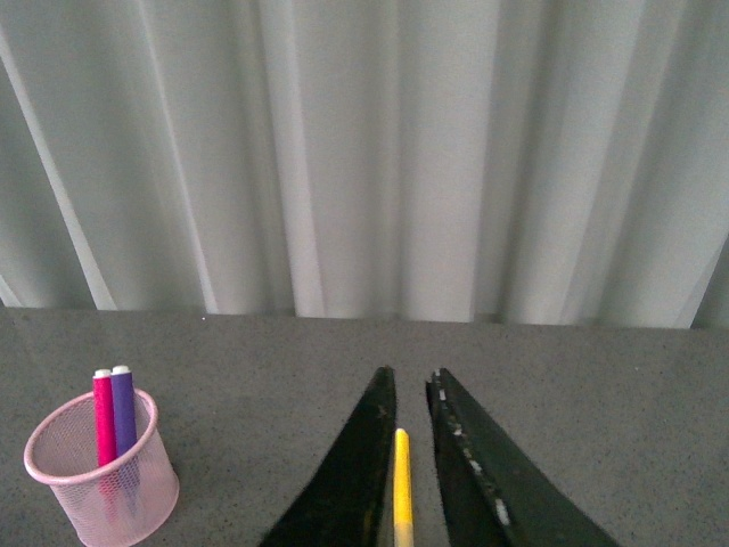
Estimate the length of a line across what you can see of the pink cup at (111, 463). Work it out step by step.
Real span ≈ 12.4 cm
Edges: (66, 405), (159, 525)
Apparent span = √((159 − 66)² + (525 − 405)²) = 152 px
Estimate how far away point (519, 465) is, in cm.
6.9
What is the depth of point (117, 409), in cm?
35.2
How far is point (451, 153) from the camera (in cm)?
51.9
